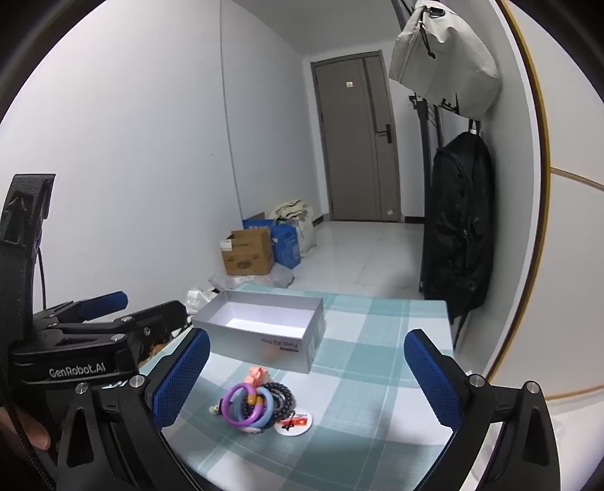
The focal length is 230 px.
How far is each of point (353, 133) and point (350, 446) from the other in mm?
2629

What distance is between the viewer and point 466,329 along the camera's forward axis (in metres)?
0.578

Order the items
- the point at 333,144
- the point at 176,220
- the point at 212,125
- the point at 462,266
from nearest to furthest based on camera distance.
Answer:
the point at 462,266 < the point at 176,220 < the point at 212,125 < the point at 333,144

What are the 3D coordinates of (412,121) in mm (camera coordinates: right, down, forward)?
(1073, -1436, 1886)

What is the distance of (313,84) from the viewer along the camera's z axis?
6.858 ft

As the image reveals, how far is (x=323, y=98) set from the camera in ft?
7.116

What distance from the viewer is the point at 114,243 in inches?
28.76

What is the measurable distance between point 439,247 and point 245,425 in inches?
19.66

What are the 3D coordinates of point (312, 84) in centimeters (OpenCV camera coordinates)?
(5.8, -202.5, 209.2)

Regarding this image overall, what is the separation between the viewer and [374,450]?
16.4 cm

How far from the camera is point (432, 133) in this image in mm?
1188

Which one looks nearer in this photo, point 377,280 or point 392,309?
point 392,309

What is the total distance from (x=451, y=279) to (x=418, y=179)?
2069 millimetres

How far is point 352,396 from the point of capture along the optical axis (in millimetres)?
235

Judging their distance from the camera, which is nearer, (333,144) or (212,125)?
(212,125)

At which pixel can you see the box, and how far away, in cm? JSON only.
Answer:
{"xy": [261, 344], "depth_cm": 28.0}

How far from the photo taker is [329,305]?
0.427 meters

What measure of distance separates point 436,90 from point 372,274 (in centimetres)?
117.7

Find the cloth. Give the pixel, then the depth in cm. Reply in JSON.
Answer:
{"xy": [359, 351], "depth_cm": 30.4}
